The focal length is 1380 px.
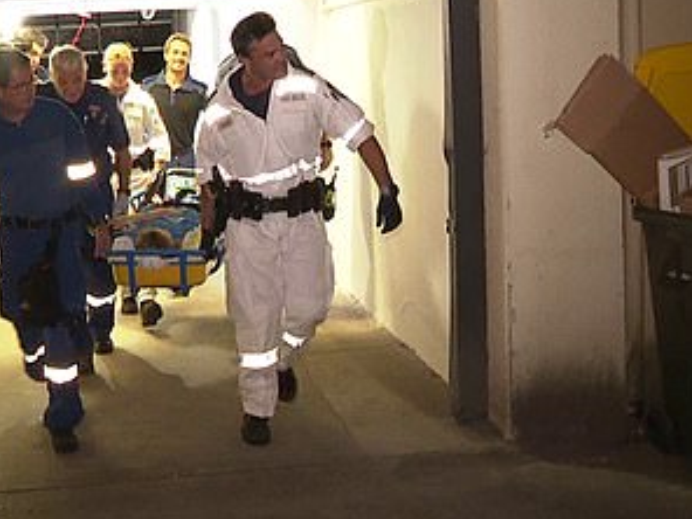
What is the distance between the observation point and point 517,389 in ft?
19.9

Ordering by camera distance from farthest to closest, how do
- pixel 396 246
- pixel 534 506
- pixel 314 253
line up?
1. pixel 396 246
2. pixel 314 253
3. pixel 534 506

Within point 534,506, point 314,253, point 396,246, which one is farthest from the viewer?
point 396,246

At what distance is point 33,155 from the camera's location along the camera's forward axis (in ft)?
20.6

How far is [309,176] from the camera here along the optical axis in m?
6.39

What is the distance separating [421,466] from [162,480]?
1106 mm

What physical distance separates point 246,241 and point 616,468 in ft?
6.23

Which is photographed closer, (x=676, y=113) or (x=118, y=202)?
(x=676, y=113)

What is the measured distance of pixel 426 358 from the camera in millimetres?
7661

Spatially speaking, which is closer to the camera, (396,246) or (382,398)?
(382,398)

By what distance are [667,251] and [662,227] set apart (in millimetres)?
100

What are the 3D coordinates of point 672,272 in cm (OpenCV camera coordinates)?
(133, 5, 568)

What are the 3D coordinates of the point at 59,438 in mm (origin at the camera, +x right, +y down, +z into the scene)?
(-1317, 822, 6338)

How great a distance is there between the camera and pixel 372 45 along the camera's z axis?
849 centimetres

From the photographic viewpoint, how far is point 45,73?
11806mm

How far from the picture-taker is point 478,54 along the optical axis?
238 inches

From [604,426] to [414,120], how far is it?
2314 mm

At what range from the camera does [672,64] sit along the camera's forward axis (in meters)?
5.79

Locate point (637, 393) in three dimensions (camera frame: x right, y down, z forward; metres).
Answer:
(1.30, 0.60, 6.25)

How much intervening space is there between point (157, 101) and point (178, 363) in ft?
9.94

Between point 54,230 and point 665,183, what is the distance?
8.89 ft

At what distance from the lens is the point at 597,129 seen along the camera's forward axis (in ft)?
18.6

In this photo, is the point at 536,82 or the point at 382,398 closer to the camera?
the point at 536,82
